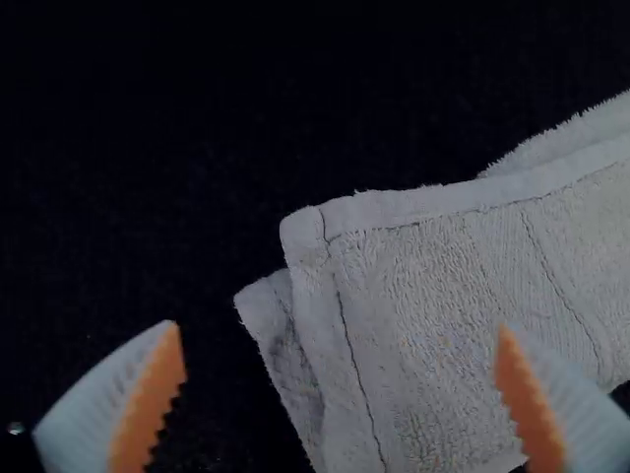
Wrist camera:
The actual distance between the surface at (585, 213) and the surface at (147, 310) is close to 155 millimetres.
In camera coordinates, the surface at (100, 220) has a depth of 185 millimetres.
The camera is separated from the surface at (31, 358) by 170 millimetres.
